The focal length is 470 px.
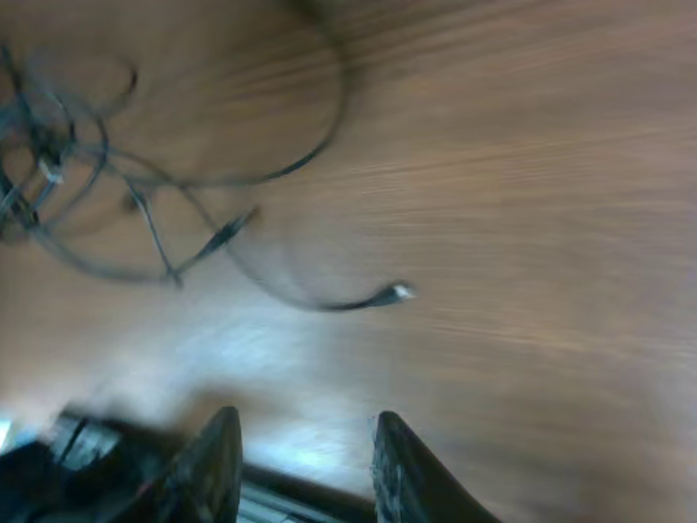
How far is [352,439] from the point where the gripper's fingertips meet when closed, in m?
0.305

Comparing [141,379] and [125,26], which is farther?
[141,379]

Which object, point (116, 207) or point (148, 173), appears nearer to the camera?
point (148, 173)

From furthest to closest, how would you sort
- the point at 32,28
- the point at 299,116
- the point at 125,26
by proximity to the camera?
the point at 32,28 → the point at 125,26 → the point at 299,116

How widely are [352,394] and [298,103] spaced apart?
0.234 metres

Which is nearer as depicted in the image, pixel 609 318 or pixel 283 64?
pixel 609 318

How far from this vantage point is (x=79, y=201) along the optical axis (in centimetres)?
61.9

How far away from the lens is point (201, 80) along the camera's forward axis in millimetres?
438

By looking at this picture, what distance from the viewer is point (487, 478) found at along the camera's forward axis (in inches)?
12.41

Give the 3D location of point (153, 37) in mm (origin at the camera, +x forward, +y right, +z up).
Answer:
(476, -205, 235)

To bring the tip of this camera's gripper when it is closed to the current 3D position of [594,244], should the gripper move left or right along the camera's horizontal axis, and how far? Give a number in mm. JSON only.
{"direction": "right", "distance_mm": 139}

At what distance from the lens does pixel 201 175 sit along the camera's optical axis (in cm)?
45.5

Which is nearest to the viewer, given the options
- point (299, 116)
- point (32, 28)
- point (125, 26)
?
point (299, 116)

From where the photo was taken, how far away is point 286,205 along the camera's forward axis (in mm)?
392

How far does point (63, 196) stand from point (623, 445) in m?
0.702

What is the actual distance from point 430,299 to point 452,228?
0.051m

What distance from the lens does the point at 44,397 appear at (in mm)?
781

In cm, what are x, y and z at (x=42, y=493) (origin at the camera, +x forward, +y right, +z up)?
(38.3, -26.3, -20.0)

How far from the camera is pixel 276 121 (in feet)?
1.271

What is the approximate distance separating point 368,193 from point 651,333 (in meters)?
0.188

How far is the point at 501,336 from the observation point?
299 mm

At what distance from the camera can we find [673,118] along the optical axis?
237 mm

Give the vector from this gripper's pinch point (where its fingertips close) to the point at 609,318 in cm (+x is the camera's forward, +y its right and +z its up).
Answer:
(16.9, 14.7, 0.4)

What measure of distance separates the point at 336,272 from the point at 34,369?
72.0cm

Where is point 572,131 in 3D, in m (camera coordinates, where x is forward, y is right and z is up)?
(0.262, 0.120, 0.070)

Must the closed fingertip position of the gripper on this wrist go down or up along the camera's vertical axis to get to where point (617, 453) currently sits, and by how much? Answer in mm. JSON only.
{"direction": "down", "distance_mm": 71}

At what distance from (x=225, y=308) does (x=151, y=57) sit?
0.909 ft
